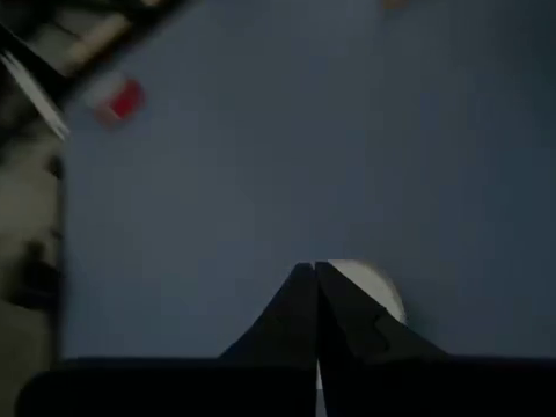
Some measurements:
The surface at (439, 327) and the surface at (403, 148) are 144 mm apart.
Between the surface at (432, 176) and the surface at (338, 130), the distance is 101 mm.
Along the optical axis, the surface at (338, 130) lies beyond the surface at (500, 240) by 105 mm.
In this photo, of the surface at (393, 51) and the surface at (439, 327), the one closer to the camera is the surface at (439, 327).
Between the surface at (393, 51) and the surface at (500, 240), the distance is 213 mm.
